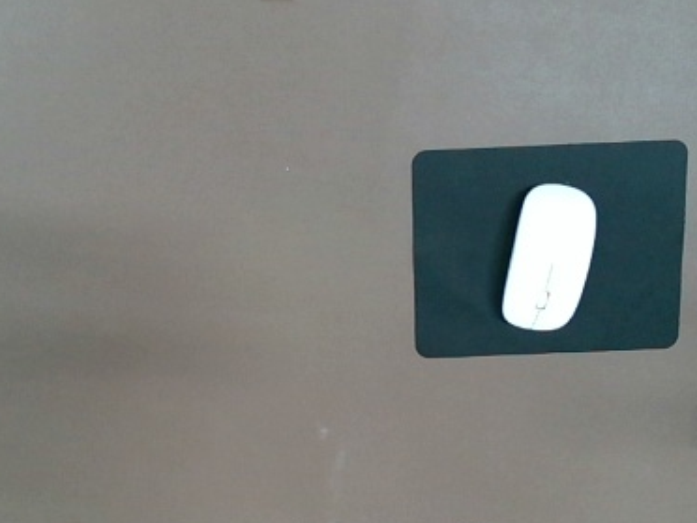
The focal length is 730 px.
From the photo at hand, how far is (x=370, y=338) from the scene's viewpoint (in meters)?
0.577

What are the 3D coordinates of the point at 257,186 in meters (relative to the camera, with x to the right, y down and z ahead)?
(-0.070, -0.057, 0.550)

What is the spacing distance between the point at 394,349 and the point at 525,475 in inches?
6.05

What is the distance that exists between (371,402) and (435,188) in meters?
0.177

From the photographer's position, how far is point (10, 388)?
56.9 cm

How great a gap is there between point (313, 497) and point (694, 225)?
369 mm

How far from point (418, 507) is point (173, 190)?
0.326 metres

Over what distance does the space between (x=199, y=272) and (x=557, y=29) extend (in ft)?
1.057

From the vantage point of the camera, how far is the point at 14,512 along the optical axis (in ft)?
1.929

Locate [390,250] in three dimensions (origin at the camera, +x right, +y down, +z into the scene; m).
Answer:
(0.032, -0.008, 0.565)

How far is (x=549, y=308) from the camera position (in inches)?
22.12

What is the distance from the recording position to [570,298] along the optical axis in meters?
0.561

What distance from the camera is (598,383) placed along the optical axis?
1.943 feet

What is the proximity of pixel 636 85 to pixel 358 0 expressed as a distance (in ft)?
0.702

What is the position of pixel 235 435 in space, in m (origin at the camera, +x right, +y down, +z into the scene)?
(-0.093, 0.142, 0.585)

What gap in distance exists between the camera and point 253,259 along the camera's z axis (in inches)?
22.05

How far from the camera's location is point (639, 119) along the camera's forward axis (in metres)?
0.557

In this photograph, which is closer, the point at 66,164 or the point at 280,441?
the point at 66,164

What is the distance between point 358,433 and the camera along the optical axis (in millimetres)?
590

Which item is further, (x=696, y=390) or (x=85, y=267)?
(x=696, y=390)
